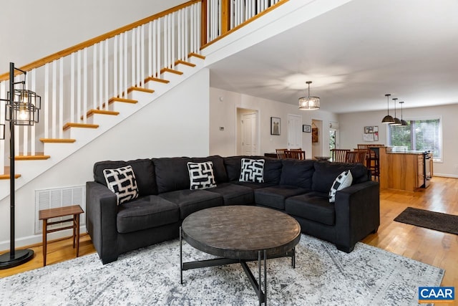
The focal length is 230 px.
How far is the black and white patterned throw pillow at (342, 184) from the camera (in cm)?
254.1
